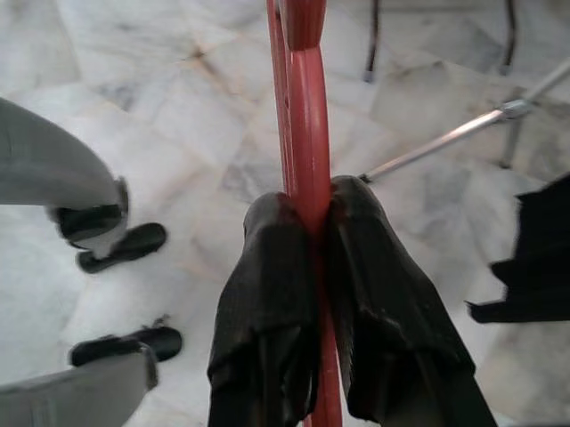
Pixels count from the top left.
> What's the range from the camera to the surface at [292, 232], in mm?
The distance from the camera to the surface at [292, 232] comes out to 71 mm.
> Determine whether the surface at [548, 403] or the surface at [448, 83] is closer to the camera.
Looking at the surface at [548, 403] and the surface at [448, 83], what sits nearer the lens is the surface at [548, 403].
> i need the depth for the surface at [508, 348]
(in mm)
The surface at [508, 348] has a depth from the camera of 868 mm.
> nearer the camera? the surface at [308, 140] or the surface at [138, 268]
Between the surface at [308, 140] and the surface at [138, 268], the one closer to the camera is the surface at [308, 140].
> Please tell me the depth of the surface at [346, 266] as seen from the camera. (in mm)
The surface at [346, 266] lies at roughly 65 mm from the camera.
